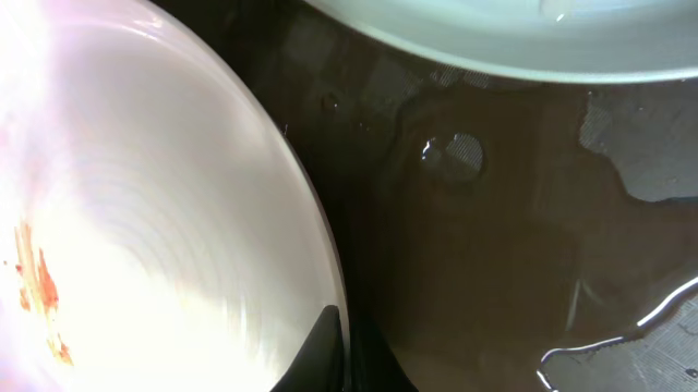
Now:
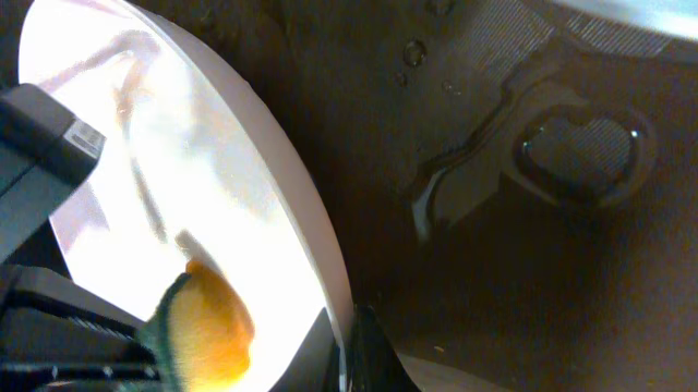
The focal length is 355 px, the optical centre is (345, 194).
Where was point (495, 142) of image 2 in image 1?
[399, 159]
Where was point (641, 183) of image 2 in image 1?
[494, 171]
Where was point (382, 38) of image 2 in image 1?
[302, 93]
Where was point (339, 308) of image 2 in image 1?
moved
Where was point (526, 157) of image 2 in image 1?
[421, 167]
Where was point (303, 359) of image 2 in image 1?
on the gripper
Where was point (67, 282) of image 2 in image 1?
out of view
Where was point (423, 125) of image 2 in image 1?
[344, 155]
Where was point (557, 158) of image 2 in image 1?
[442, 164]
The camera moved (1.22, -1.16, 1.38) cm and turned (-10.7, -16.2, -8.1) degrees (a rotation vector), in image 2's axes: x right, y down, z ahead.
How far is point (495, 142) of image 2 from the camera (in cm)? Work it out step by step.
Match in image 1: (399, 159)
Lens distortion: small
With the camera's turn undone = (399, 159) rotated by (10.7, 16.2, 8.1) degrees = (524, 100)
Parallax in y = 100 − 142 = -42 px
Pixels from centre = 100 − 194 = -94 px
Depth = (focal length × move down − pixels from centre × move ahead) ÷ parallax = (355 × (-1.16) − (-94) × 1.38) ÷ (-42) = (-411.8 − (-129.72)) ÷ (-42) = -282.08 ÷ (-42) = 6.7 cm
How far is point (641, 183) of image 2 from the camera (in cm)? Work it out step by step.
Match in image 1: (494, 171)
Lens distortion: small
With the camera's turn undone = (494, 171) rotated by (10.7, 16.2, 8.1) degrees = (646, 126)
Parallax in y = 126 − 183 = -57 px
Pixels from centre = 126 − 194 = -68 px
Depth = (focal length × move down − pixels from centre × move ahead) ÷ parallax = (355 × (-1.16) − (-68) × 1.38) ÷ (-57) = (-411.8 − (-93.84)) ÷ (-57) = -317.96 ÷ (-57) = 5.6 cm
